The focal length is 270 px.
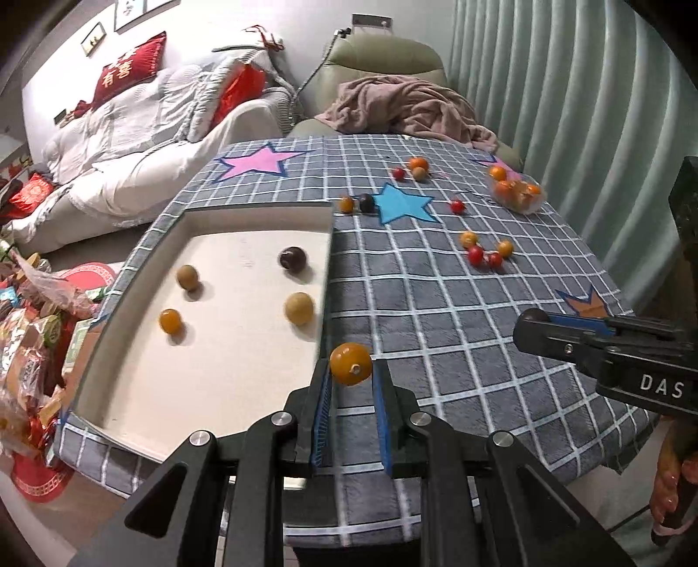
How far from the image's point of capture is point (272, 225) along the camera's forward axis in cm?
31.8

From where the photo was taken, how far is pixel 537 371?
201 millimetres

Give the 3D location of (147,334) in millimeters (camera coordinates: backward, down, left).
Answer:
(-207, 35, 201)

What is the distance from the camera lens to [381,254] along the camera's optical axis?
0.967 feet

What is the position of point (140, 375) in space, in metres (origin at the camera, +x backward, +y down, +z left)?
(-0.178, 0.069, 0.189)

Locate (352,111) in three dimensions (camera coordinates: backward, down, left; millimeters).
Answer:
(-842, -705, 0)

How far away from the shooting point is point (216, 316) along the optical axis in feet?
0.743

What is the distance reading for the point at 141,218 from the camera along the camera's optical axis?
3.321 ft

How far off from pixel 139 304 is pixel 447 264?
0.346 meters

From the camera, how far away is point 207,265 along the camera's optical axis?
0.896 feet

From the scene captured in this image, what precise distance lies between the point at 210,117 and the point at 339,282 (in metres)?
1.200

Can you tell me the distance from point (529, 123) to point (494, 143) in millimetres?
213

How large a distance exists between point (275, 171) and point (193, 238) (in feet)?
0.736

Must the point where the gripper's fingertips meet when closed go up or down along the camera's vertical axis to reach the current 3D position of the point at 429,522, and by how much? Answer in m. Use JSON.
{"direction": "down", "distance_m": 0.016}

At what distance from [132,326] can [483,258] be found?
39.3 cm

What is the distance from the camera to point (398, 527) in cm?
12.3

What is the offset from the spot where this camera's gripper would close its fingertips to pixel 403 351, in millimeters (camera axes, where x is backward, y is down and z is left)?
(-86, 9, -42)

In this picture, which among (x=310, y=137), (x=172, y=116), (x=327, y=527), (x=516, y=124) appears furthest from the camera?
(x=172, y=116)

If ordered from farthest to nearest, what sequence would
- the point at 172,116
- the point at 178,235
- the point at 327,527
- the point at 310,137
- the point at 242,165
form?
the point at 172,116, the point at 310,137, the point at 242,165, the point at 178,235, the point at 327,527

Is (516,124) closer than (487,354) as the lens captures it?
No

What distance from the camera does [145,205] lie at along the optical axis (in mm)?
961

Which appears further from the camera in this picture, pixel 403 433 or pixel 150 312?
pixel 150 312

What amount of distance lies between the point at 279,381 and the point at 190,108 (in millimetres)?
1371

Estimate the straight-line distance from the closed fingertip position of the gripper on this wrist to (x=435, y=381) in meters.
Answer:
0.100

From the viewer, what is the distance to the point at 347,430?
0.564 ft

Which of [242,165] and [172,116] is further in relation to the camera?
[172,116]

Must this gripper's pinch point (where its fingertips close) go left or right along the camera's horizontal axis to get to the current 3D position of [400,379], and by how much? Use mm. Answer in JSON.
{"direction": "right", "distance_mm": 37}
